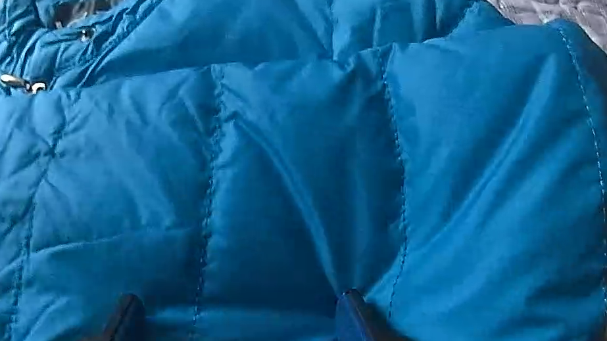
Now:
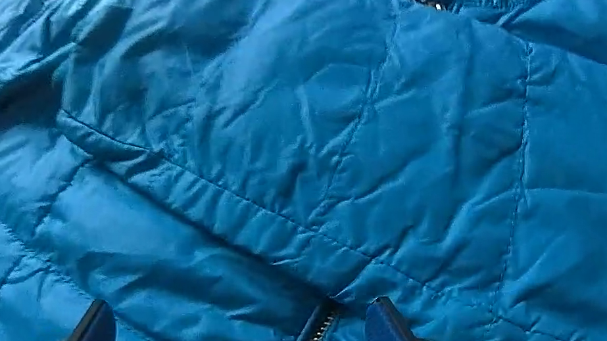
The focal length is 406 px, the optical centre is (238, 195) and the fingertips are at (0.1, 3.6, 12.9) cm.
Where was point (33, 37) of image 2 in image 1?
out of view
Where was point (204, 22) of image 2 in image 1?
out of view
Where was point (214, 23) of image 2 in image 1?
out of view
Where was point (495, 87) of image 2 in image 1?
[23, 155]
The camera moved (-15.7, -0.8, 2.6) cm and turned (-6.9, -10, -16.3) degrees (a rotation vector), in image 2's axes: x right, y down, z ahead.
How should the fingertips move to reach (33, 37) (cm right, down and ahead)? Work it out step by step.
Match in image 1: out of view, so can't triangulate
Depth ~ 22.9 cm
Right of the camera ~ -13.5 cm
Down from the camera ~ -10.4 cm
From the fingertips = (right, down, depth) - fingertips = (-13.5, -10.4, 22.9) - (0.1, 3.6, 12.9) = (-13.6, -14.0, 10.0) cm
Would the fingertips close on that exact spot? no
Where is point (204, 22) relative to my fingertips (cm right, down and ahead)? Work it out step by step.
Match in image 1: out of view, so can't triangulate
Depth ~ 19.0 cm
Right of the camera ~ -1.7 cm
Down from the camera ~ -8.7 cm
From the fingertips = (right, down, depth) - fingertips = (-1.7, -8.7, 19.0) - (0.1, 3.6, 12.9) = (-1.8, -12.3, 6.1) cm
Would the fingertips close on that exact spot? no
